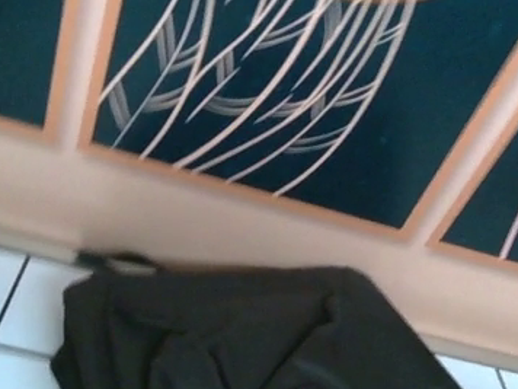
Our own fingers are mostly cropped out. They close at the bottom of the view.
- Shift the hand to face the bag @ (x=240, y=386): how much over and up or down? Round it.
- Shift it 1 centimetre left and 27 centimetres down.
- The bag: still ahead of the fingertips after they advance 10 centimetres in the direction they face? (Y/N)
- Y
